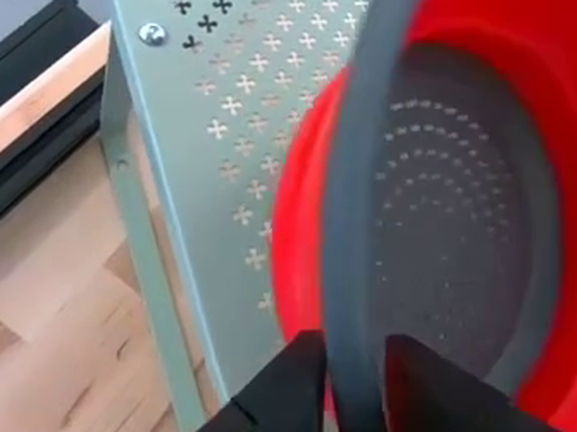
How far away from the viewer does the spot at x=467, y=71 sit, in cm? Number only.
17.4
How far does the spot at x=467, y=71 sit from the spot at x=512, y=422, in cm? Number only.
13.1
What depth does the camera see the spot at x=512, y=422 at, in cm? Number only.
6.7
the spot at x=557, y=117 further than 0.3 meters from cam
no
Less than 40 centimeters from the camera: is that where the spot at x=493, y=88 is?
yes
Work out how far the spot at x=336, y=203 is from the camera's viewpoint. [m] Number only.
0.098
